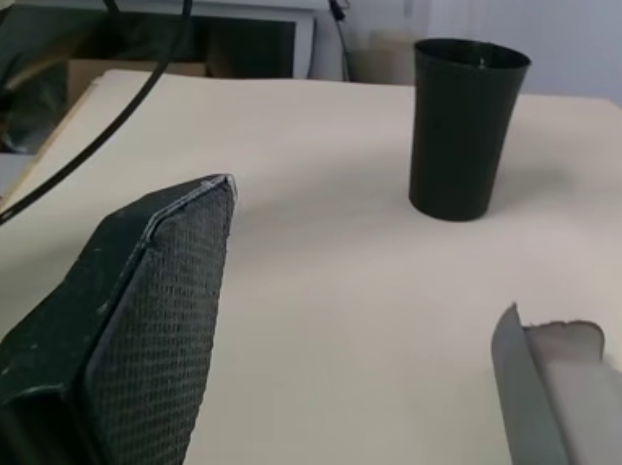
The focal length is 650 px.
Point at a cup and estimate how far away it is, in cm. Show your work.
Location: (461, 181)
Opposite edges: (414, 128), (506, 132)
Size in the image = √((506 - 414)² + (132 - 128)²) = 92 px
Physical size ≈ 6.3 cm
Depth = focal length × physical size / size in the image = 650 × 6.3 / 92 = 44.5 cm
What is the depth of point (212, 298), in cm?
8.9
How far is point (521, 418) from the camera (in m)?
0.266
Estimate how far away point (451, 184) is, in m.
0.441
